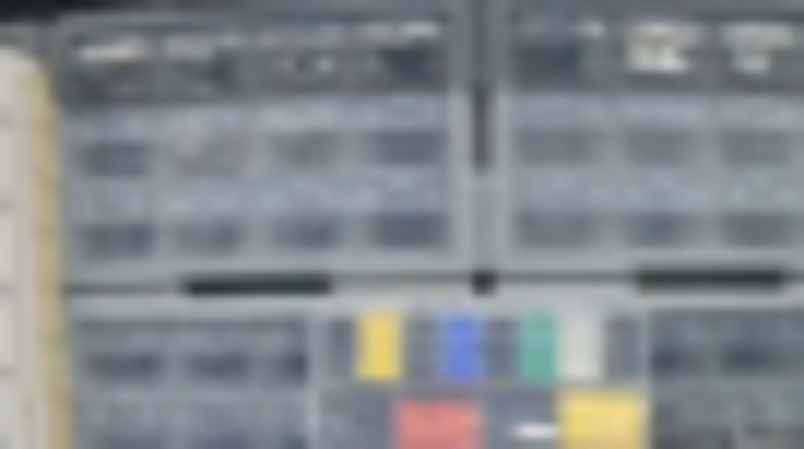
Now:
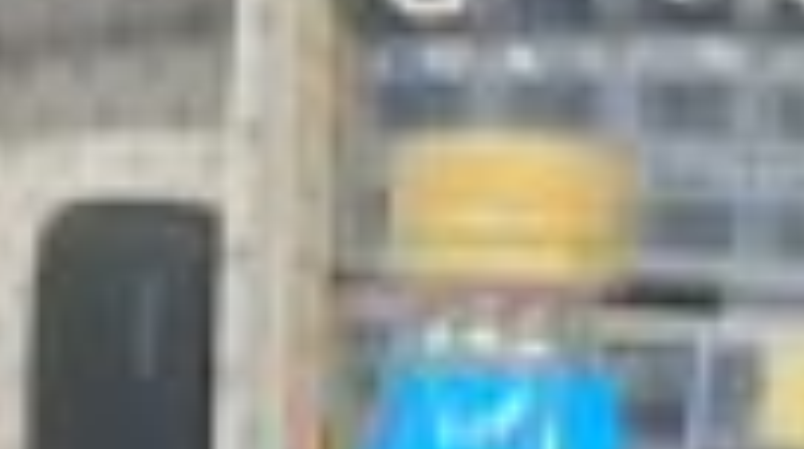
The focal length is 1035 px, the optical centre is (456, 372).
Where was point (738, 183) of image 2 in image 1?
[340, 200]
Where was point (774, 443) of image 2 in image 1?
[371, 379]
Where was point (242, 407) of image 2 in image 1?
[17, 392]
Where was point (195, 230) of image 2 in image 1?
out of view
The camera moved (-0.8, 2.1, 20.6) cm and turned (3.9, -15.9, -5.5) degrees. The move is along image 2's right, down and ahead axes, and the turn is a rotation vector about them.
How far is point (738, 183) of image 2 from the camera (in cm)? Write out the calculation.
Same point in image 1: (340, 200)
Lens distortion: too large to triangulate
Estimated depth ≈ 43.5 cm
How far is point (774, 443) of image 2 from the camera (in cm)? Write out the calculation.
Same point in image 1: (371, 379)
Lens distortion: too large to triangulate
Estimated depth ≈ 38.9 cm
